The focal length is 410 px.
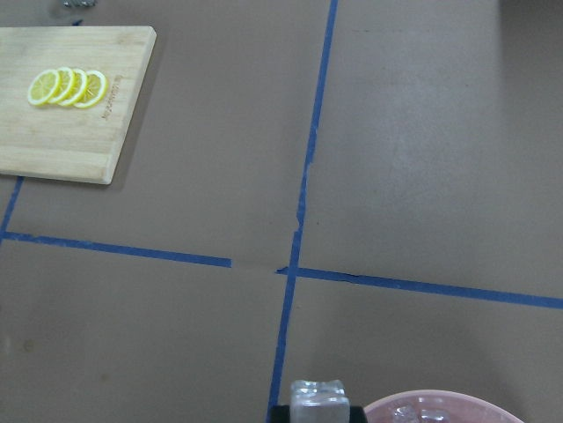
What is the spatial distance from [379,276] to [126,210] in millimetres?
321

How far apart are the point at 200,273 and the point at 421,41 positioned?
1.308ft

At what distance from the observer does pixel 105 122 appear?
54.6cm

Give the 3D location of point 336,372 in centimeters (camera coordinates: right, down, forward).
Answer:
(5.4, 16.4, 41.1)

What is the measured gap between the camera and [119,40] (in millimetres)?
591

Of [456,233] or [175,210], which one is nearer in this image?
[456,233]

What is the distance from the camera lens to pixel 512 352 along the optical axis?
1.276ft

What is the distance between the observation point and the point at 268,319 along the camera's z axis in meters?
0.441

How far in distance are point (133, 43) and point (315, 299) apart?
0.442 m

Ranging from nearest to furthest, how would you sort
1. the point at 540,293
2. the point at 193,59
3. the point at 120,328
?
the point at 540,293 → the point at 120,328 → the point at 193,59

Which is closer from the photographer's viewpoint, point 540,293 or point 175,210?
point 540,293

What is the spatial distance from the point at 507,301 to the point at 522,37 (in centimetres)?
32.1

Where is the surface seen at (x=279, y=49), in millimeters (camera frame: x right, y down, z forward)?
(-4, -218, 554)

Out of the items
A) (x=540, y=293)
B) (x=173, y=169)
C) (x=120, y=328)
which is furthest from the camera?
(x=173, y=169)

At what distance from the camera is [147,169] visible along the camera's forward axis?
531 millimetres

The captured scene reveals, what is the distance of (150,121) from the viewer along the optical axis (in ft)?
1.819

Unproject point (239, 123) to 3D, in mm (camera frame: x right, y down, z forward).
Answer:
(-56, -112, 528)

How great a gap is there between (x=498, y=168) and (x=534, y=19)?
20.8 centimetres

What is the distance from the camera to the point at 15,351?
48.2cm

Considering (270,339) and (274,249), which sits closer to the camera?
(270,339)

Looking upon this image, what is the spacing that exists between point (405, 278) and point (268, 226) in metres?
0.161

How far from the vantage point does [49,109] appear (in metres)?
0.571

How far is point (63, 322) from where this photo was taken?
48.3 cm
